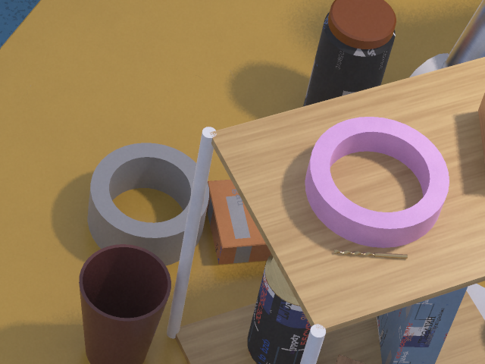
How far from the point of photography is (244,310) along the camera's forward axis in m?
1.515

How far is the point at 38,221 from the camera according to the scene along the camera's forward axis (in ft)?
5.099

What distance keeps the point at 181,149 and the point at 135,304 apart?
0.217 m

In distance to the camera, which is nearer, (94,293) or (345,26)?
(94,293)

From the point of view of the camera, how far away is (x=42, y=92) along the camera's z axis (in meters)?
1.650

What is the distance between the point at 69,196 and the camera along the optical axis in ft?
5.170

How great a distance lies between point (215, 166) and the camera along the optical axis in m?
1.621

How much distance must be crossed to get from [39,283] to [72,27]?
318mm

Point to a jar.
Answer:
[352,49]

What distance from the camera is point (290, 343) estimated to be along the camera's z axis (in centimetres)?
142.9

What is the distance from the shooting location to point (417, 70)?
1569mm

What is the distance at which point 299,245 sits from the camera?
3.997 ft

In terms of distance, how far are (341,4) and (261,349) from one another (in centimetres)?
34.1

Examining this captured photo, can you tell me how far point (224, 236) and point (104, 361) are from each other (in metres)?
0.175

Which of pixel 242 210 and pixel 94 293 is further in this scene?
pixel 242 210

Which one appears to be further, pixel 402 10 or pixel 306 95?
pixel 402 10

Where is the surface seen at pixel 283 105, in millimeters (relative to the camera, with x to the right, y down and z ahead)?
(41, -77, 1680)

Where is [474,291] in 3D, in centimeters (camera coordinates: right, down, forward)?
(21.9, 10.4, 157.0)
